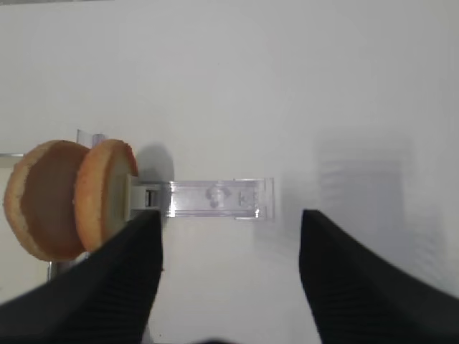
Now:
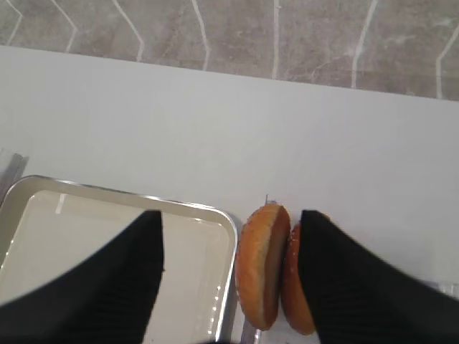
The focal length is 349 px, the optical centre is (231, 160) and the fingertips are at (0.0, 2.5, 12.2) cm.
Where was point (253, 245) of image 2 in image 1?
[12, 188]
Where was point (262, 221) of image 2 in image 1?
[25, 161]
